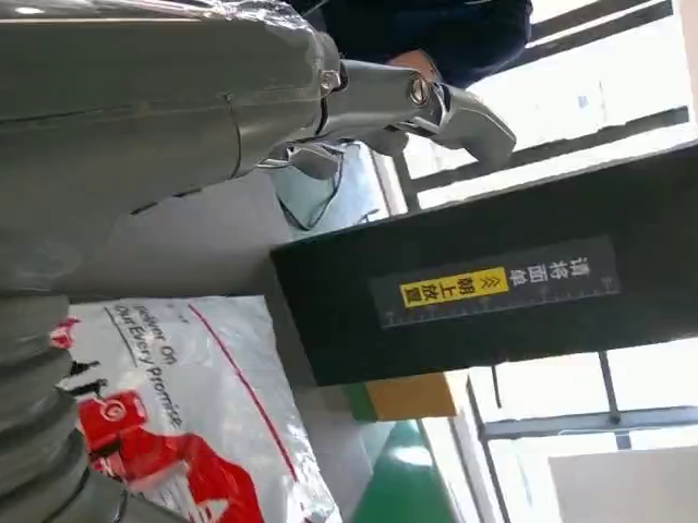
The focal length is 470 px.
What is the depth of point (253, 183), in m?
0.475
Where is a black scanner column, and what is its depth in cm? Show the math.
Location: (539, 288)
Endpoints: (561, 177), (601, 350)
Span in pixels = sqrt((601 - 561)^2 + (350 - 177)^2) = 178 px
Physical span ≈ 14.8 cm
Distance from the camera = focal length * physical span / span in pixels = 470 * 14.8 / 178 = 39.1 cm
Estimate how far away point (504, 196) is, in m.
0.379
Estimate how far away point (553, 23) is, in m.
2.593
